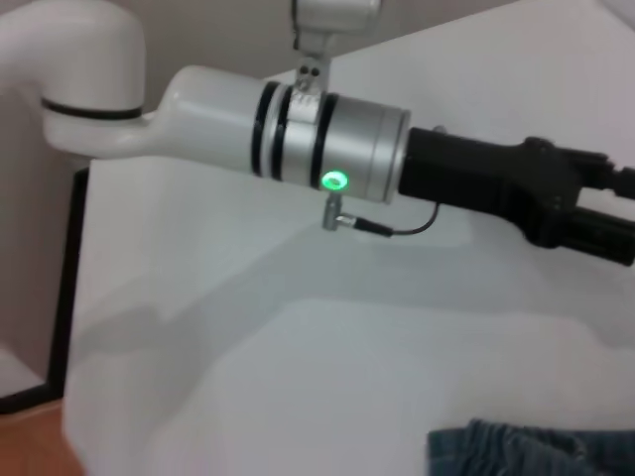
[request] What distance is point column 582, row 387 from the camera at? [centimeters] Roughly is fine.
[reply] 37
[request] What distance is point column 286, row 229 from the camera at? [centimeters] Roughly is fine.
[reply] 52
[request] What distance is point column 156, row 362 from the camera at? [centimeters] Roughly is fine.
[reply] 45
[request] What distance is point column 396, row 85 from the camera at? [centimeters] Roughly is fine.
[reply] 61
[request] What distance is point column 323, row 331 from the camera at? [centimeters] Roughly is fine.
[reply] 44
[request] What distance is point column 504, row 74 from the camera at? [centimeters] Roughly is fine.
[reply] 58
